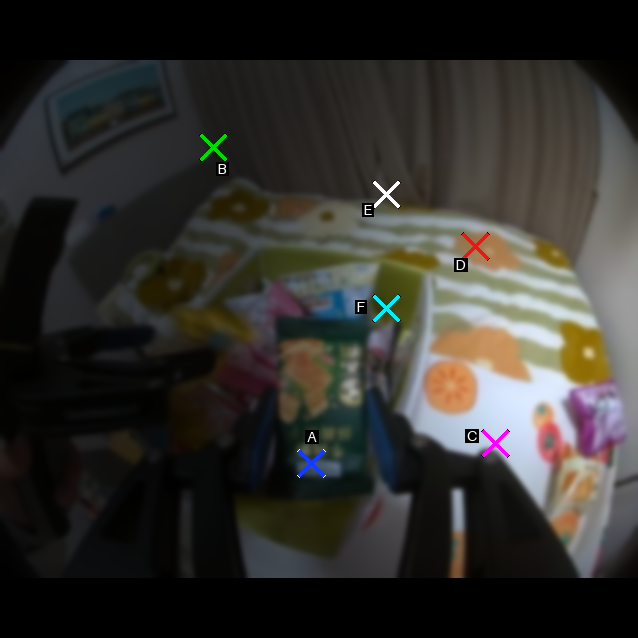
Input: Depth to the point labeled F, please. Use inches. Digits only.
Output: 13.2
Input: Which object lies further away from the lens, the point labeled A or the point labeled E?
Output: point labeled E
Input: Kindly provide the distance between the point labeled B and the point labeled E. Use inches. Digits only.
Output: 44.3
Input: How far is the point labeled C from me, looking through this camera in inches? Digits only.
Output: 9.1
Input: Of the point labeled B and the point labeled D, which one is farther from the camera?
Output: point labeled B
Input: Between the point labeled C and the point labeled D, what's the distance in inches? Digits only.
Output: 31.6
